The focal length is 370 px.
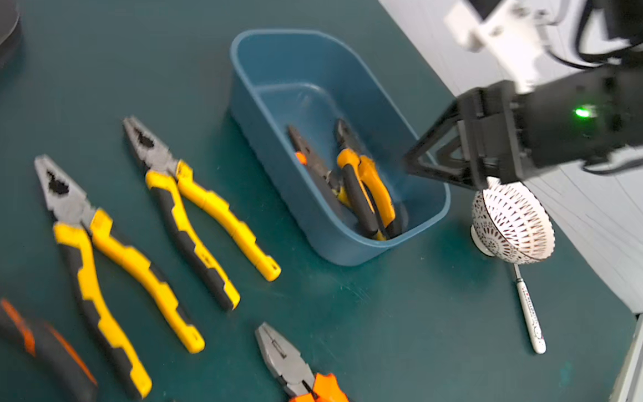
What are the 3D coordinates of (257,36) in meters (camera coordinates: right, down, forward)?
(-0.060, -0.149, 0.387)

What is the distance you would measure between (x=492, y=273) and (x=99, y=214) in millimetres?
406

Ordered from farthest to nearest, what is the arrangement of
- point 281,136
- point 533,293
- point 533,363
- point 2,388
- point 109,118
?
point 533,293
point 533,363
point 109,118
point 281,136
point 2,388

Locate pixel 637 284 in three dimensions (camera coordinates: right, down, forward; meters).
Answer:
(0.504, 0.123, 0.538)

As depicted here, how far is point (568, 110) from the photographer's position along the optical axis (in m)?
0.226

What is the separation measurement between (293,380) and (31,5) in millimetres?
391

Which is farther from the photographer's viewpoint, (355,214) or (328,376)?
(355,214)

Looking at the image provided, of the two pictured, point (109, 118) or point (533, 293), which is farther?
point (533, 293)

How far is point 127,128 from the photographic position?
1.086 feet

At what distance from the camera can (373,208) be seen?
0.361 metres

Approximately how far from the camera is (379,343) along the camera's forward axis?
327mm

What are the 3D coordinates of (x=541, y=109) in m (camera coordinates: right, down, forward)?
(0.145, -0.056, 0.236)

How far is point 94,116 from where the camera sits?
341 millimetres

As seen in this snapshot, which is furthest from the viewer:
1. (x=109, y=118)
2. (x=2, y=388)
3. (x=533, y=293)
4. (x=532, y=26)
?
(x=533, y=293)

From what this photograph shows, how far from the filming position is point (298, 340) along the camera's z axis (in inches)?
11.88

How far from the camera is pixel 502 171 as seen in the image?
25.1 cm

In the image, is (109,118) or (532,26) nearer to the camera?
(532,26)

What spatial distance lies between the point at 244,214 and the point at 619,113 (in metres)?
0.287

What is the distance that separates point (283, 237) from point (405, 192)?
0.154 meters

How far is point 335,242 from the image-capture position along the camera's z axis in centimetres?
31.5

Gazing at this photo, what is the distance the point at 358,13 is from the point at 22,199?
0.546 m

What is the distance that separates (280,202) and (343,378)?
0.163 meters

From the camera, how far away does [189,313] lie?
282 millimetres
